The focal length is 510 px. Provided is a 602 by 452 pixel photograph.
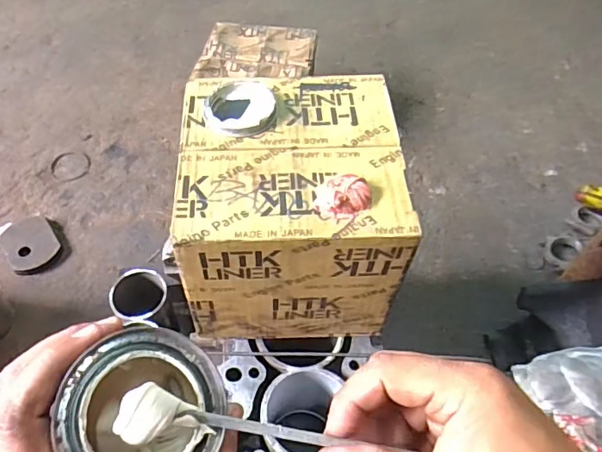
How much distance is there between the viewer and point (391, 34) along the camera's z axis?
1.255 m

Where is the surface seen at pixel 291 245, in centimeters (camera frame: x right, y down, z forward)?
(-0.7, 1.4, 36.9)

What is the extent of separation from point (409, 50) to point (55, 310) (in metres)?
0.962

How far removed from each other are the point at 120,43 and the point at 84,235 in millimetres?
581

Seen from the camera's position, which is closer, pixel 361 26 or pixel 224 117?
pixel 224 117

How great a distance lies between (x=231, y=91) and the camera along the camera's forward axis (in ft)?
1.459

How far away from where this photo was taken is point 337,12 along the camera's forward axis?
4.360 feet

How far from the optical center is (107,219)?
0.918 metres

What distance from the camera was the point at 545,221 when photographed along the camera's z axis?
939mm

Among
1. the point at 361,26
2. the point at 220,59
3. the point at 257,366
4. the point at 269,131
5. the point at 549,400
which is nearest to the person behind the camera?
the point at 269,131

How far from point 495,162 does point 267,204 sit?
2.551 feet

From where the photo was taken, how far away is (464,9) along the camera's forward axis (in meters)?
1.420

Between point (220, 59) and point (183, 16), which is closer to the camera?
point (220, 59)

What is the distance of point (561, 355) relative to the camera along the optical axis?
1.944 ft

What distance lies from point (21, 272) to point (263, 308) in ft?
1.903

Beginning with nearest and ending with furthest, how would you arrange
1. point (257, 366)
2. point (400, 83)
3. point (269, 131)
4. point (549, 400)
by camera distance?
point (269, 131) < point (257, 366) < point (549, 400) < point (400, 83)

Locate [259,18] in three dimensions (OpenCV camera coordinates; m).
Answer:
(-0.107, -0.530, 1.295)

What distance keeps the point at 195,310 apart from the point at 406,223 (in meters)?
0.198

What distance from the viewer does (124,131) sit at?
1.061 meters

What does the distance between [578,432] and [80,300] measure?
70.6 centimetres

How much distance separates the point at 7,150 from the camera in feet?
3.255

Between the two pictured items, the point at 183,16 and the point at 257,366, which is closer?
the point at 257,366

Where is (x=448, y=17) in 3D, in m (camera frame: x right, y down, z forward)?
(0.390, -0.555, 1.391)
